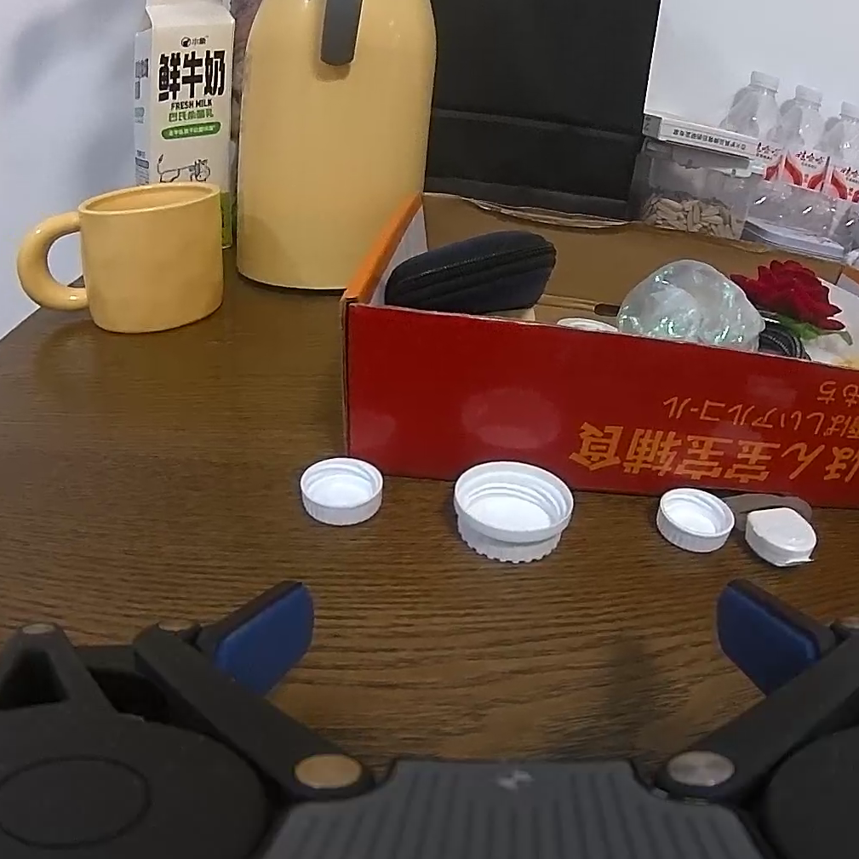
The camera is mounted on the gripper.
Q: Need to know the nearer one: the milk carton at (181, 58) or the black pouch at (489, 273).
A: black pouch
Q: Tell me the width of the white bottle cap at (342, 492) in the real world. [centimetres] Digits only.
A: 2.9
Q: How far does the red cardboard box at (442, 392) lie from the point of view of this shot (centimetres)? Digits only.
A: 22.6
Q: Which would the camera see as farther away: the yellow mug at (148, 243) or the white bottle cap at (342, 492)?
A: yellow mug
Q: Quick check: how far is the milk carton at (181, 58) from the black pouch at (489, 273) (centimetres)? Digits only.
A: 35.6
